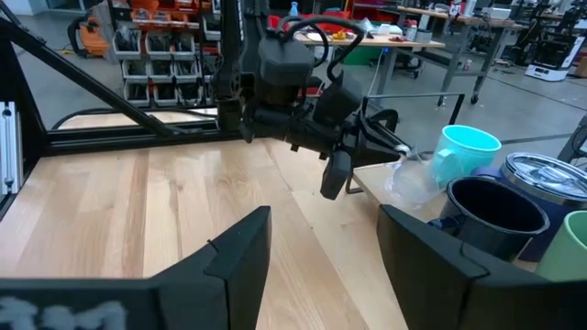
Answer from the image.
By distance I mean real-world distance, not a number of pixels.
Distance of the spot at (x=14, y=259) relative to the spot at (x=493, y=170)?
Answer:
61.2 cm.
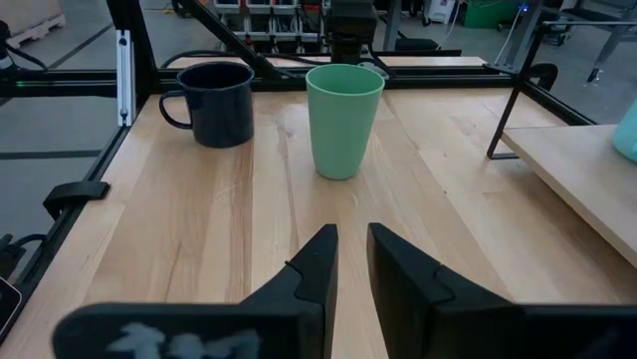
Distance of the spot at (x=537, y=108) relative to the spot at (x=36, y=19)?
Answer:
436.9 cm.
